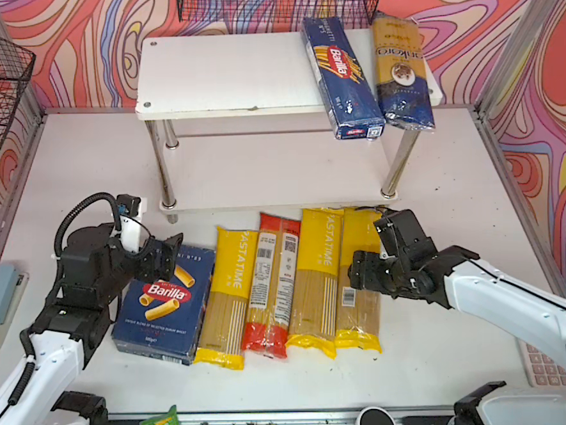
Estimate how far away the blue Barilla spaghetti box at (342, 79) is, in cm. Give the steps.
Opposite edges: (318, 86), (366, 72)
Actual size ≈ 8.3 cm
Size in pixels = √((366 - 318)² + (86 - 72)²) = 50 px
Focal length ≈ 470 px
Distance = focal length · actual size / size in pixels = 470 · 8.3 / 50 = 78.0 cm
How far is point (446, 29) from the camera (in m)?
1.111
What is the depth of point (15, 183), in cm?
113.8
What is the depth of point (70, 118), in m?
1.258
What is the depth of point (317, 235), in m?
0.977
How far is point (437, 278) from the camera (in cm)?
63.0
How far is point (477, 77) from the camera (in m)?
1.227
